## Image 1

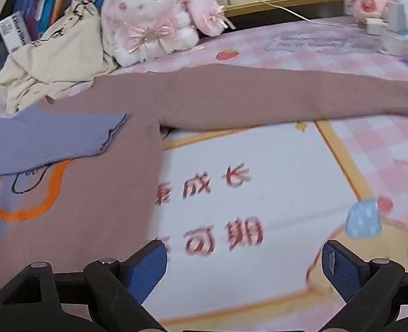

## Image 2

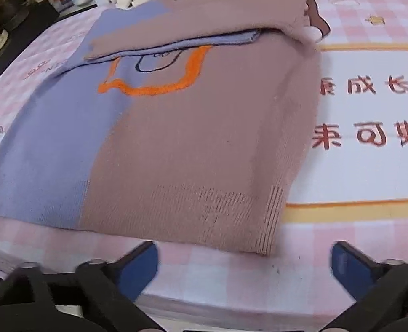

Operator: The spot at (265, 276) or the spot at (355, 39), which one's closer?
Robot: The spot at (265, 276).
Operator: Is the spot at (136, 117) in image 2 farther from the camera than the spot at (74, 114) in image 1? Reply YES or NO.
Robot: NO.
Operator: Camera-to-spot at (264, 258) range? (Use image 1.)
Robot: 21.6 cm.
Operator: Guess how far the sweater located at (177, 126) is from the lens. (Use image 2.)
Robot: 27.5 cm.
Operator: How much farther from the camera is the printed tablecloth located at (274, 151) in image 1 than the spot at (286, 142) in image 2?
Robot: 7.0 cm.
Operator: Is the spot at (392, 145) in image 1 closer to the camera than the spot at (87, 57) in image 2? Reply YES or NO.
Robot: YES.
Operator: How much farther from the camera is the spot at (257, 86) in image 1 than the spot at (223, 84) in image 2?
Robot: 8.0 cm.
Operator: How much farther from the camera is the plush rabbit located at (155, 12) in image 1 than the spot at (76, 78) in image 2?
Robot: 7.6 cm.
